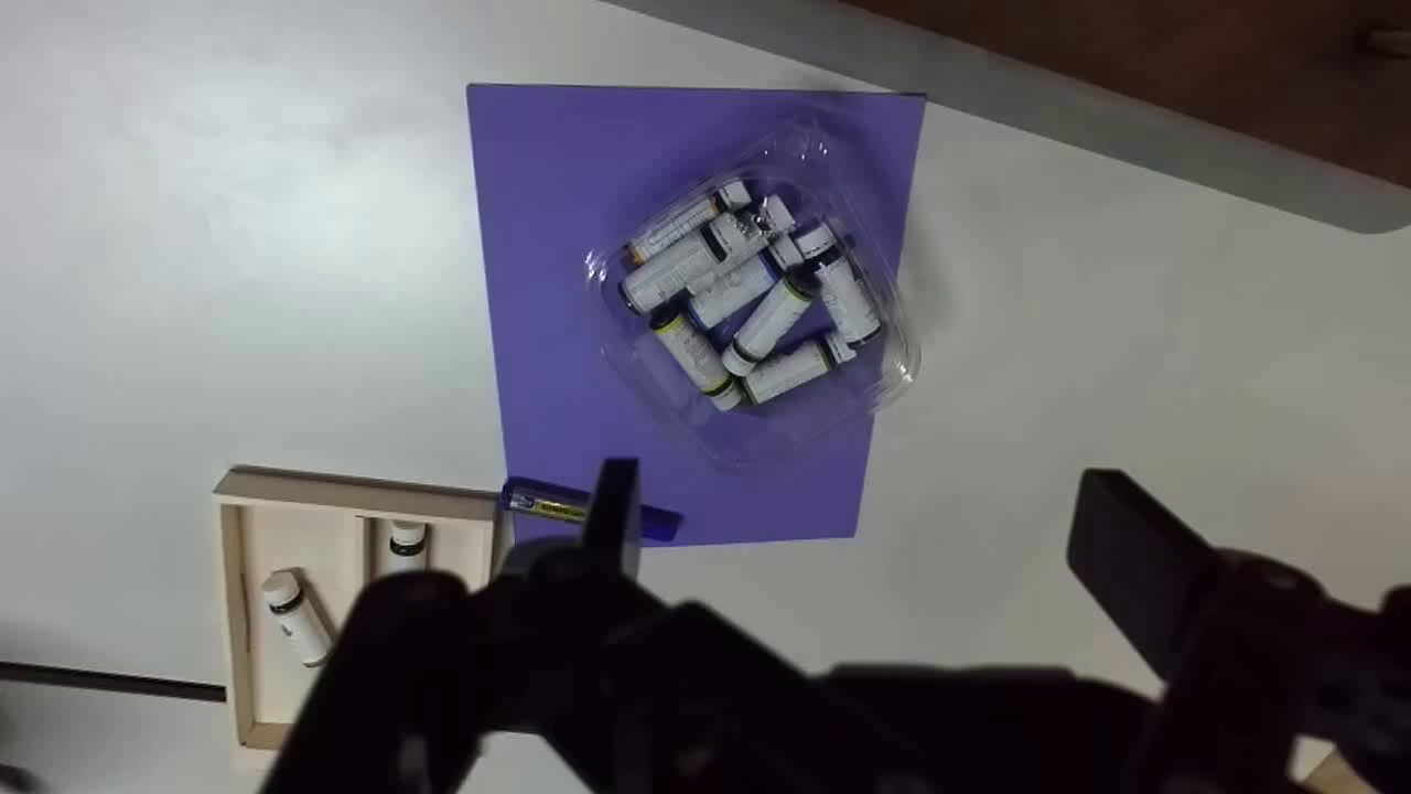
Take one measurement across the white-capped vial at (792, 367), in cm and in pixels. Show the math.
Actual size ≈ 7.2 cm
Edge pixels: (744, 390), (846, 343)
Size in pixels = √((846 − 744)² + (390 − 343)²) = 112 px
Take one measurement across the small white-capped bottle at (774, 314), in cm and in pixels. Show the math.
Actual size ≈ 8.0 cm
Edge pixels: (729, 369), (809, 274)
Size in pixels = √((809 − 729)² + (369 − 274)²) = 124 px
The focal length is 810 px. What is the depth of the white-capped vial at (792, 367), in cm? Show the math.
Depth = focal length × actual size / size in pixels = 810 × 7.2 / 112 = 52.1 cm
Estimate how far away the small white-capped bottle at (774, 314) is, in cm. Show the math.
Depth = focal length × actual size / size in pixels = 810 × 8.0 / 124 = 52.3 cm
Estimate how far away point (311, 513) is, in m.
0.57
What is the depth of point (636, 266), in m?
0.49
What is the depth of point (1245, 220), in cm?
53.7
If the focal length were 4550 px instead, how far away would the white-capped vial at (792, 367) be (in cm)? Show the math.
Depth = focal length × actual size / size in pixels = 4550 × 7.2 / 112 = 292.5 cm
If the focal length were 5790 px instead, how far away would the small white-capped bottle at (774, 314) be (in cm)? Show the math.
Depth = focal length × actual size / size in pixels = 5790 × 8.0 / 124 = 373.5 cm
